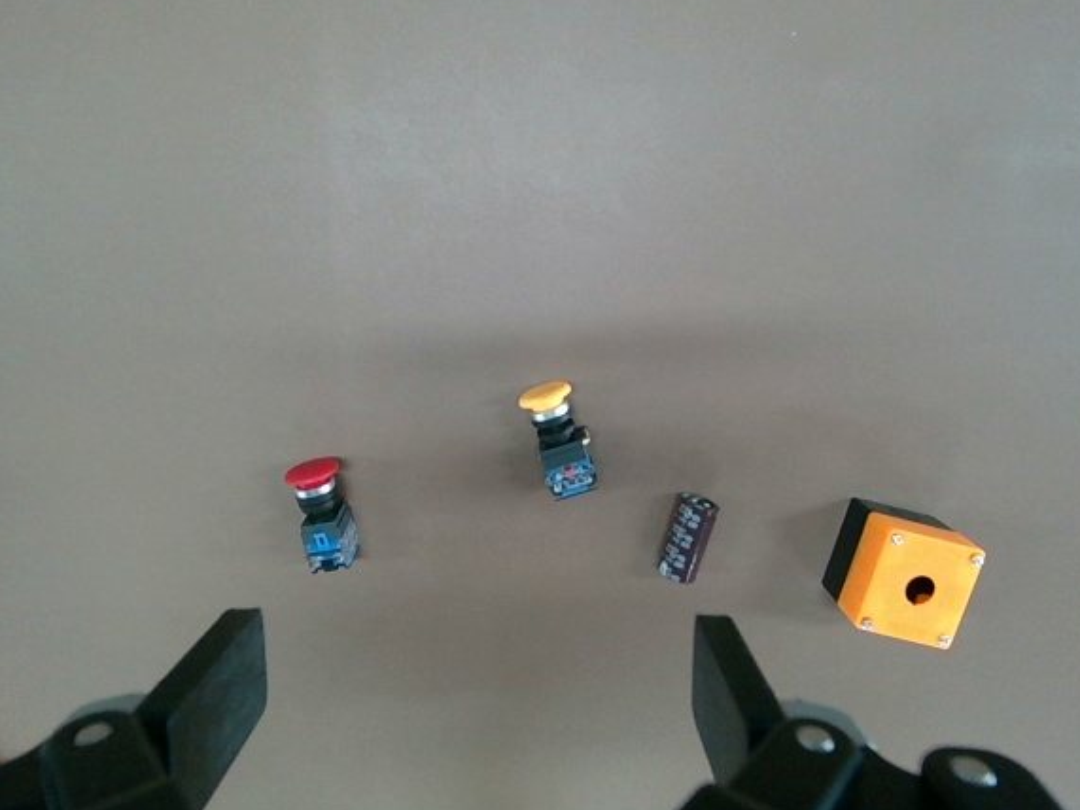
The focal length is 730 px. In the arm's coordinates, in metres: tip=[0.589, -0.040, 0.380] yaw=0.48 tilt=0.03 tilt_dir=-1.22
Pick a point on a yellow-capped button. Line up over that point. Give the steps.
Yellow-capped button: pixel (549, 396)
Going straight down, the gripper lands at: (516, 371)
Error right in the picture: about 0.024 m
Error up in the picture: about -0.015 m
Picture right, in the arm's axes = (cos(yaw), sin(yaw)) = (cos(0.48), sin(0.48)) = (0.887, 0.462)
Picture up, in the arm's axes = (-sin(yaw), cos(yaw)) = (-0.462, 0.887)
Move = error right * picture right + error up * picture up = 0.024 * (0.887, 0.462) + (-0.015) * (-0.462, 0.887) = (0.028, -0.002) m
Goal = tip + move = (0.589, -0.040) + (0.028, -0.002) = (0.617, -0.042) m
Length of the move = sqrt(0.028^2 + (-0.002)^2) = 0.028 m
Lined up before moving (within 0.02 m)? 0.028 >= 0.02, so no
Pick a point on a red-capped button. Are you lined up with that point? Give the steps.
Red-capped button: pixel (309, 475)
Going straight down, the gripper lands at: (516, 371)
Error right in the picture: about -0.150 m
Error up in the picture: about -0.070 m
Picture right, in the arm's axes = (cos(yaw), sin(yaw)) = (cos(0.48), sin(0.48)) = (0.887, 0.462)
Picture up, in the arm's axes = (-sin(yaw), cos(yaw)) = (-0.462, 0.887)
Move = error right * picture right + error up * picture up = -0.150 * (0.887, 0.462) + (-0.070) * (-0.462, 0.887) = (-0.101, -0.131) m
Goal = tip + move = (0.589, -0.040) + (-0.101, -0.131) = (0.488, -0.171) m
Length of the move = sqrt((-0.101)^2 + (-0.131)^2) = 0.165 m
Lined up (within 0.02 m)? 0.165 >= 0.02, so no
